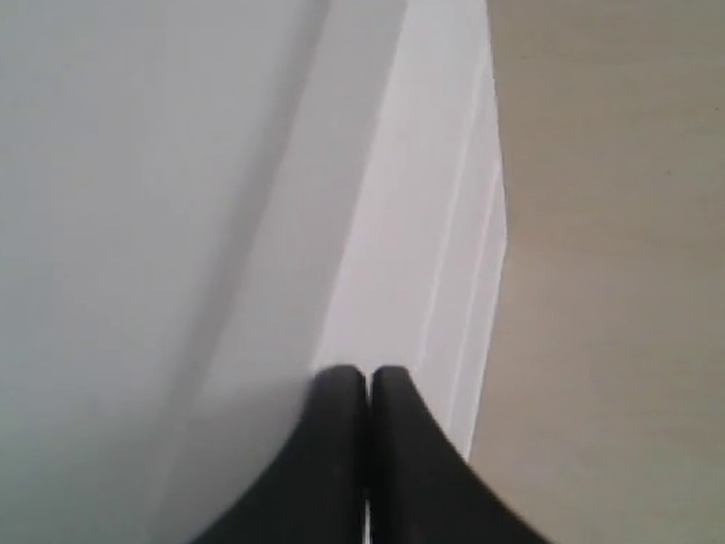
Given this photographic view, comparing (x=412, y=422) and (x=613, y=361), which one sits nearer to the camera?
(x=412, y=422)

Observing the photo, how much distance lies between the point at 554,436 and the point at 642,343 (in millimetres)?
64

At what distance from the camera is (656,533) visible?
308 mm

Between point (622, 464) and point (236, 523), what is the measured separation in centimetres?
28.7

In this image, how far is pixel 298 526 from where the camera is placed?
0.241 feet

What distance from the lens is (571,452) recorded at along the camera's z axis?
1.085 ft

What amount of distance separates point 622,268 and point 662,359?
51 millimetres

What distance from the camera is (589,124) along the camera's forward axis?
413mm

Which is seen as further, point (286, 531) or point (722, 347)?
point (722, 347)

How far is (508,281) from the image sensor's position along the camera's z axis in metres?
0.38

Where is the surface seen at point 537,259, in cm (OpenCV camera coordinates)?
(9.4, -0.7, 38.0)

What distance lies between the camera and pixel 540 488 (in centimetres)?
32.6

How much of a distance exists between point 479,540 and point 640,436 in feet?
0.94

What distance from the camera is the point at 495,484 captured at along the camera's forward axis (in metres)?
0.33

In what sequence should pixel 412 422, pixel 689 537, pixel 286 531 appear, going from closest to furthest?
1. pixel 286 531
2. pixel 412 422
3. pixel 689 537

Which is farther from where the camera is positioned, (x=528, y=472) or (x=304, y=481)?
(x=528, y=472)

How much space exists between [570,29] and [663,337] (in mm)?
216

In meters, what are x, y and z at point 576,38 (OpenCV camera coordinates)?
(0.137, -0.150, 0.446)

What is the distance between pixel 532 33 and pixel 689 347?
0.23 meters

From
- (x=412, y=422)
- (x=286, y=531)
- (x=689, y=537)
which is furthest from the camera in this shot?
(x=689, y=537)

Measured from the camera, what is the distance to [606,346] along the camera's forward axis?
0.35m

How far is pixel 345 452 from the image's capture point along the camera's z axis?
9.0 centimetres

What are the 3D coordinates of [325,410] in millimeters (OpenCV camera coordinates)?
(-5, 19, 100)
